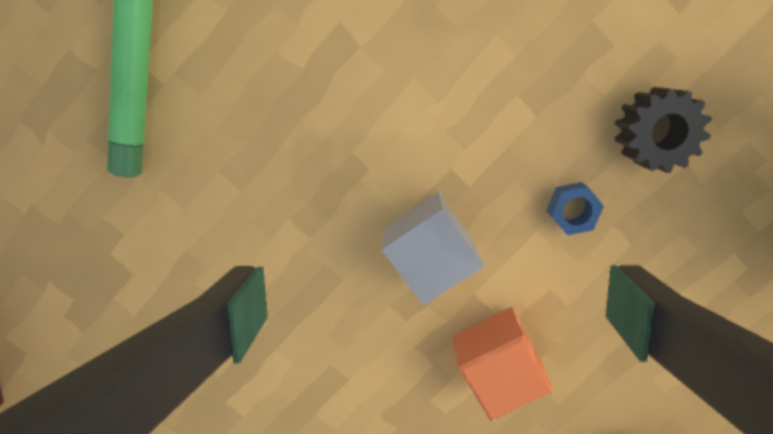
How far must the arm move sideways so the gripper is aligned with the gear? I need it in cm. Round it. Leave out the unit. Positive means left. -10
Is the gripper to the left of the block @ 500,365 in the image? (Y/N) Y.
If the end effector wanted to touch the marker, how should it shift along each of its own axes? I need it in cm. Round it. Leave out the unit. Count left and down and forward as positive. 11, -8, 7
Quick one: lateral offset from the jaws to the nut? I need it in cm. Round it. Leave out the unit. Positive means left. -6
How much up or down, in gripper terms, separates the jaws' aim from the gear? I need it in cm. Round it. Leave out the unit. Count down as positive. -4
